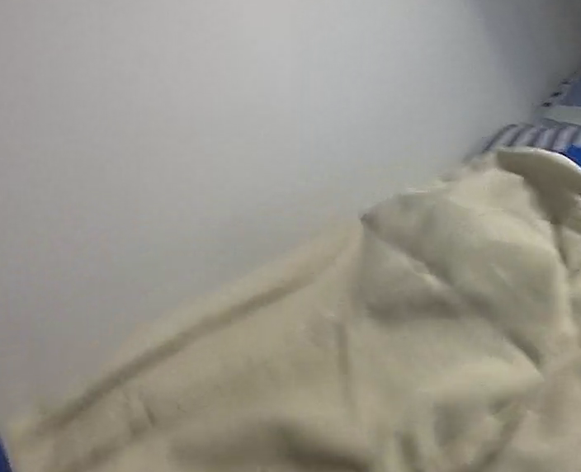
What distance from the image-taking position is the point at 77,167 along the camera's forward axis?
359 millimetres

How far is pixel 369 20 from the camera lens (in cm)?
46.1

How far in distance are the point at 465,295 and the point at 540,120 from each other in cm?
33.7

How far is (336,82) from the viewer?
45.3 centimetres

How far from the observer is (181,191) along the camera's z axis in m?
0.399

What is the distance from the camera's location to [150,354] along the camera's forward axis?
1.253ft

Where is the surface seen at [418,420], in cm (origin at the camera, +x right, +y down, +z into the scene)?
(7.6, 11.0, 28.2)

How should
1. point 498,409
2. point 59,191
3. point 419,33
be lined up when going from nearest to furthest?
point 498,409, point 59,191, point 419,33

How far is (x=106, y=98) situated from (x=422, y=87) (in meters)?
0.306

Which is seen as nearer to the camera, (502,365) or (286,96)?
(502,365)

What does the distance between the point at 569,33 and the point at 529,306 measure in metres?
0.528

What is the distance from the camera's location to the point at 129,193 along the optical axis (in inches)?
14.95

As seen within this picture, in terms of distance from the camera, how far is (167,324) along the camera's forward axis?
39.6 centimetres

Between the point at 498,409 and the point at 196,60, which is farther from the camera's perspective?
the point at 196,60

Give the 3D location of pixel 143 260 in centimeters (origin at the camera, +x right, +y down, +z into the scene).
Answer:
(-11.6, 1.5, 38.9)

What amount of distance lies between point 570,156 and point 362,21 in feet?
0.766

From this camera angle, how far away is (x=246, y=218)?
427 millimetres

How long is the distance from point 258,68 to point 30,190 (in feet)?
0.672

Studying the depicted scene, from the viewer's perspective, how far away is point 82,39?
349 millimetres

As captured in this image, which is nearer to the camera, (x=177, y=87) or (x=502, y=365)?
(x=502, y=365)

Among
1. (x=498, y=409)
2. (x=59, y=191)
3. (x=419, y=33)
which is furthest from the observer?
(x=419, y=33)

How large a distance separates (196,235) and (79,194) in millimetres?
102

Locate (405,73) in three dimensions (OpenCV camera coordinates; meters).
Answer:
(0.107, -0.168, 0.486)
